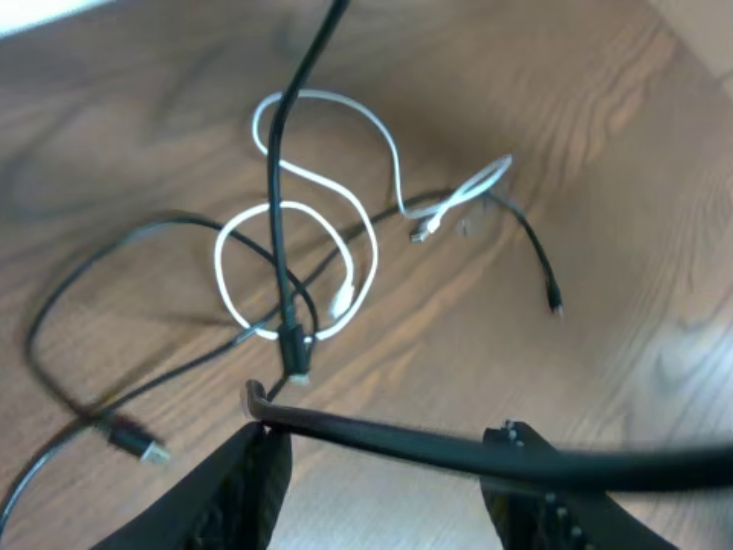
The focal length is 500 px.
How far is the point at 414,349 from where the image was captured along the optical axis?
379 millimetres

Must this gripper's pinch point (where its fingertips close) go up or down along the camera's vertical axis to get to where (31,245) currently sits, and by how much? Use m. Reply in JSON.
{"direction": "up", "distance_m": 0.052}

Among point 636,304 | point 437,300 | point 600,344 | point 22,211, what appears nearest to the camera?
point 22,211

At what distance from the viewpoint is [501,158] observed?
0.48m

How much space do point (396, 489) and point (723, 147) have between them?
0.64 metres

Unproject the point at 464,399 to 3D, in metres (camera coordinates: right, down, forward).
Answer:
(0.077, 0.096, 0.381)

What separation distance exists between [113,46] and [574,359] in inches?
17.67

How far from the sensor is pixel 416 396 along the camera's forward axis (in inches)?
14.45

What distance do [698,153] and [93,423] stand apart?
71.2 centimetres

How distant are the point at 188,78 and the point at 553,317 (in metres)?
0.36

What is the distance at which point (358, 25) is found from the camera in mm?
468

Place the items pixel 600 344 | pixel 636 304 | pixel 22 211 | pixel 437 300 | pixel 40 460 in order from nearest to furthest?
pixel 40 460 < pixel 22 211 < pixel 437 300 < pixel 600 344 < pixel 636 304

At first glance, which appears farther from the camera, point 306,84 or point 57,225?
point 306,84

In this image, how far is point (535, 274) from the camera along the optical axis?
448 millimetres

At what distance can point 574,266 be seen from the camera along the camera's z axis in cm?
47.0

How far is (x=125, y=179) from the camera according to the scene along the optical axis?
342 millimetres

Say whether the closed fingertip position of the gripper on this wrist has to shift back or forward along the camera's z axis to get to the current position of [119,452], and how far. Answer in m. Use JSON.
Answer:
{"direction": "forward", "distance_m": 0.195}

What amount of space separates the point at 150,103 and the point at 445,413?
1.035 feet

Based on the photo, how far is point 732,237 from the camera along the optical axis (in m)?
0.58

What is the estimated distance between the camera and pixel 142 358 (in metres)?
0.31

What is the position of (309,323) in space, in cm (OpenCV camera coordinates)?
(-4.0, 3.4, 35.6)

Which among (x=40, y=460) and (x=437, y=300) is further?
(x=437, y=300)

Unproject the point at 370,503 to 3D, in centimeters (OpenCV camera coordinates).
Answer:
(0.3, 15.3, 33.1)

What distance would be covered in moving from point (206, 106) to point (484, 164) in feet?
0.82

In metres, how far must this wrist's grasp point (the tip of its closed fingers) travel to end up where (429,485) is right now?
0.28

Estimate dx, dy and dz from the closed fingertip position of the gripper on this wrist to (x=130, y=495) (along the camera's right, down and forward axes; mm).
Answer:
(-137, 91, 190)

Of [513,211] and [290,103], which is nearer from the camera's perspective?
[290,103]
